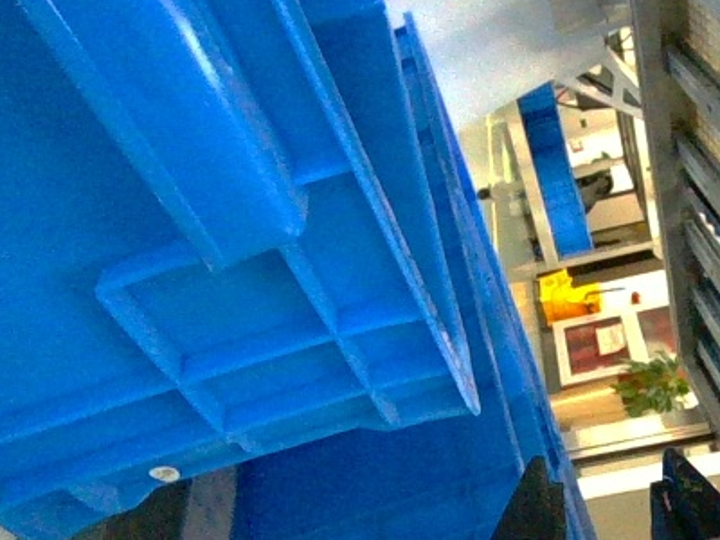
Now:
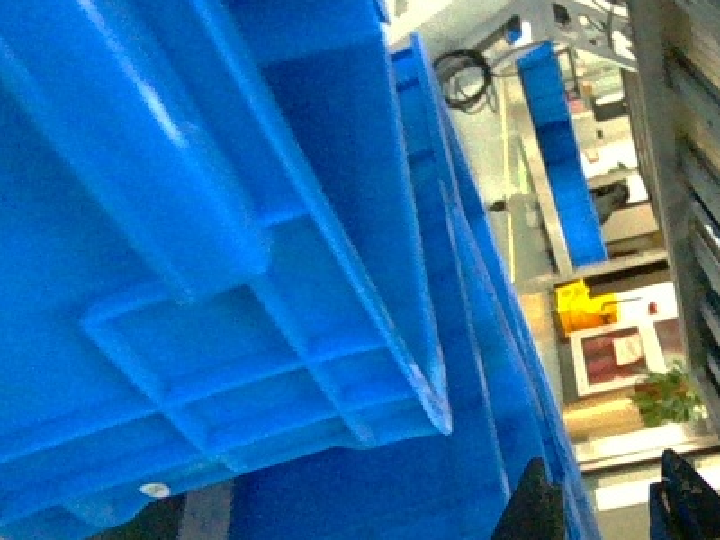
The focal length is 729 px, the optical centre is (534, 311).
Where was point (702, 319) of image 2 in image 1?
[694, 307]
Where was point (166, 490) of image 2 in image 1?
[176, 474]
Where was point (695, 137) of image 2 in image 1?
[692, 123]
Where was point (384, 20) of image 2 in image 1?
out of view
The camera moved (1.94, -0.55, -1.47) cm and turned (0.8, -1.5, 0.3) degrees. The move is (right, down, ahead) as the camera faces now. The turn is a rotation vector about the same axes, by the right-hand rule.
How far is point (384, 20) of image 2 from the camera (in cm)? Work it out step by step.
Same point in image 1: out of view, so can't triangulate
Estimated depth ≈ 65.8 cm
